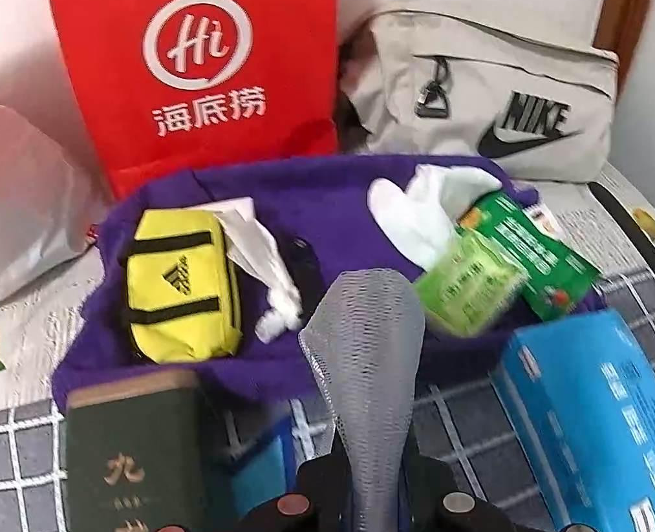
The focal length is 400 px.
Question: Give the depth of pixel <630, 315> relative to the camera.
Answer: 26.3 centimetres, roughly.

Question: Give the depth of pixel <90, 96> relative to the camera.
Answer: 27.3 centimetres, roughly.

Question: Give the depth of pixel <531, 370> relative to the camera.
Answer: 18.9 centimetres, roughly.

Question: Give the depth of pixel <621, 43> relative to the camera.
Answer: 44.6 centimetres, roughly.

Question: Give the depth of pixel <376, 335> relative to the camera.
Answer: 9.4 centimetres, roughly.

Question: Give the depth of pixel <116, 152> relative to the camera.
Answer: 32.0 centimetres, roughly.

